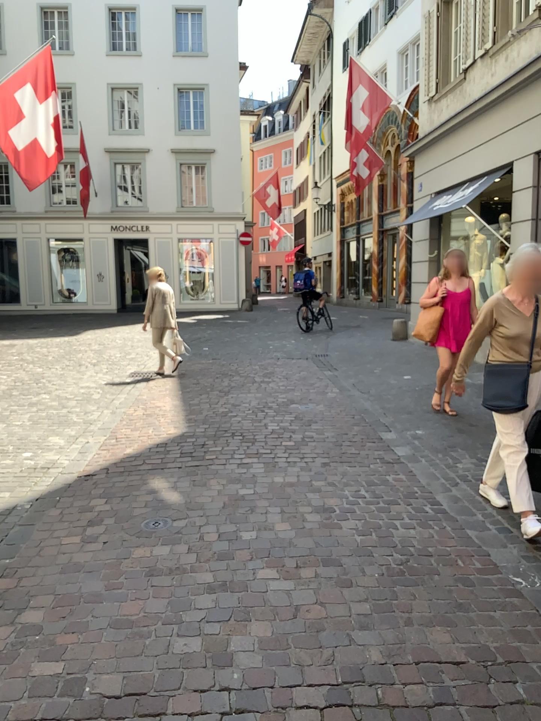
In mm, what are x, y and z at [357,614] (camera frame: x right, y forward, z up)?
(379, 2664, -1125)

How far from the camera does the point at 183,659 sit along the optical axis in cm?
237

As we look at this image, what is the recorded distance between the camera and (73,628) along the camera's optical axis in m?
2.60

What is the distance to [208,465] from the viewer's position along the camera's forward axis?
4.68 meters

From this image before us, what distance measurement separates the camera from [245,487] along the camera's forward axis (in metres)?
4.19

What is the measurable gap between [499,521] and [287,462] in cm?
163

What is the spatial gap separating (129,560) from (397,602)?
1.38 metres

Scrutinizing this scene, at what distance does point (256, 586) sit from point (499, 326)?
204 cm

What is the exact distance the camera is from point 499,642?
2.50m

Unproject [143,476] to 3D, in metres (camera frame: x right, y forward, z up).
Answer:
(-0.94, 4.45, -0.86)

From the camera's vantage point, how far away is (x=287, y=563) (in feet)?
10.2

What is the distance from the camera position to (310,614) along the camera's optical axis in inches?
105

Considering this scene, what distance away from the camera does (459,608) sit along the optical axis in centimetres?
274

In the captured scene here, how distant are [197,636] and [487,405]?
6.86ft

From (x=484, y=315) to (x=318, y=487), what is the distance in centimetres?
159

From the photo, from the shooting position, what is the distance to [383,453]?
4.95 metres

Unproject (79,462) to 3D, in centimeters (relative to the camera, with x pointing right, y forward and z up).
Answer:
(-153, 482, -82)

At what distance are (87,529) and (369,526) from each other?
1660 millimetres
